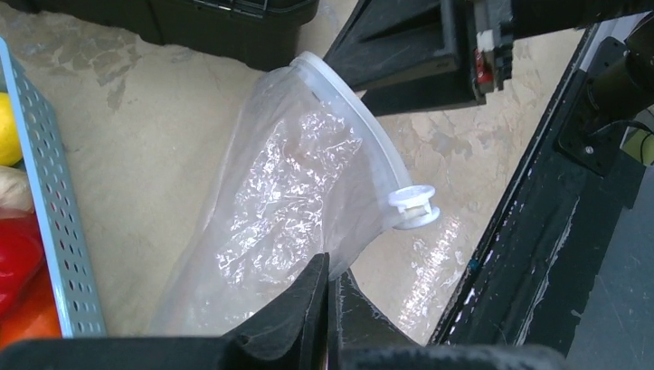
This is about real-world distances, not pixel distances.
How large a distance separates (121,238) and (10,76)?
5.55 inches

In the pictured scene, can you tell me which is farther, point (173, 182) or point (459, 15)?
point (173, 182)

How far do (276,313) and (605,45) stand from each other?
58.1 cm

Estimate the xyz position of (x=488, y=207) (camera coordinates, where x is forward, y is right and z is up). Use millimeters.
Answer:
(401, 170, -24)

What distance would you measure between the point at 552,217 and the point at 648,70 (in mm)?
168

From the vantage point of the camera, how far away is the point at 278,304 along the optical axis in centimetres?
9.4

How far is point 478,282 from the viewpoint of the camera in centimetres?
37.0

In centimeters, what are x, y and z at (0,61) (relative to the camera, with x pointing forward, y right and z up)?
(31.1, -24.6, 9.3)

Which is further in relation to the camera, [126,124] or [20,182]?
[126,124]

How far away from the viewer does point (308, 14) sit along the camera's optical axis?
1.077 ft

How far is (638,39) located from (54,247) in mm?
524

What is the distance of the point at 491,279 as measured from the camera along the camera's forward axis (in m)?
0.37

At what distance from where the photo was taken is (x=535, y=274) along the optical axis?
377 millimetres

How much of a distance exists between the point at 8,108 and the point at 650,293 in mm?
614

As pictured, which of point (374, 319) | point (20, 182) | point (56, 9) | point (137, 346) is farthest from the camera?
point (56, 9)

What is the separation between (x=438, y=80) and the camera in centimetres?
24.9

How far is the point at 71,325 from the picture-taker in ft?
0.80

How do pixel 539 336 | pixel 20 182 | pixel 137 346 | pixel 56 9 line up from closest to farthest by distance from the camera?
1. pixel 137 346
2. pixel 20 182
3. pixel 539 336
4. pixel 56 9

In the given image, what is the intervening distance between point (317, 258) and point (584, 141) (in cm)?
42.9

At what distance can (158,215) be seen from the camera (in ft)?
1.16

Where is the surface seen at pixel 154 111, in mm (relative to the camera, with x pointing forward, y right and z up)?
(384, -164, 70)

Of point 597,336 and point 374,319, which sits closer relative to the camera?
point 374,319

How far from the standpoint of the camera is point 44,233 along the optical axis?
0.26 meters
